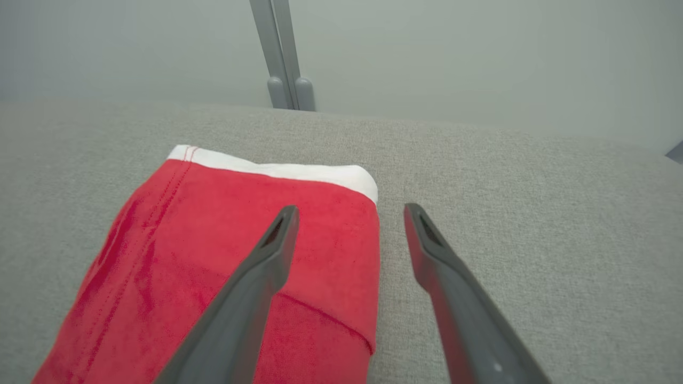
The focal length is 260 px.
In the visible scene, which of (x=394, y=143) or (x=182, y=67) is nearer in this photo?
(x=394, y=143)

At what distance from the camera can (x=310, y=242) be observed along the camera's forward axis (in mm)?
151

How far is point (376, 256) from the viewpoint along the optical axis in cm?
16.0

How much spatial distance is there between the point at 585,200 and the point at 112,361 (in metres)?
0.359

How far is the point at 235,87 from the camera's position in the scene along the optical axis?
647 millimetres

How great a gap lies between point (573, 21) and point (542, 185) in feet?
1.374

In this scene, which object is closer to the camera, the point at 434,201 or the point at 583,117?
the point at 434,201

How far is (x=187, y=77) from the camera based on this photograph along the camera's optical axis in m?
0.638

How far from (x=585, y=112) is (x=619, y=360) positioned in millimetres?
624

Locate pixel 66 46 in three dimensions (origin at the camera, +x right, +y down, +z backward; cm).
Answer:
(-67.5, -35.9, -60.6)

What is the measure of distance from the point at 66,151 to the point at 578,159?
0.558 meters

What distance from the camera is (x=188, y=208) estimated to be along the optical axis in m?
0.160

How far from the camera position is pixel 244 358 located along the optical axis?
0.200 ft

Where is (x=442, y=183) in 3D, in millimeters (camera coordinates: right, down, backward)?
(94, -7, -243)

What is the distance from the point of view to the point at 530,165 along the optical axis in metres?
0.261

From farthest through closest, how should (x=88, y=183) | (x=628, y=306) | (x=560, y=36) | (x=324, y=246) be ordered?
1. (x=560, y=36)
2. (x=88, y=183)
3. (x=628, y=306)
4. (x=324, y=246)

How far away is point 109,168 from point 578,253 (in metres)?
0.430

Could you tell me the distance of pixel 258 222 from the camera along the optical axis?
0.512 feet

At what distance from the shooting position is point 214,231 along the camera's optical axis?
153mm

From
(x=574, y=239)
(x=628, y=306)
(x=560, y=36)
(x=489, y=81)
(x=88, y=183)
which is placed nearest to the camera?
(x=628, y=306)

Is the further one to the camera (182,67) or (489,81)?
(182,67)

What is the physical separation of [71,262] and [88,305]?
104 millimetres

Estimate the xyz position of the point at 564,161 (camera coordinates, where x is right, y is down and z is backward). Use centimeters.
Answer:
(23.3, -3.1, -26.7)
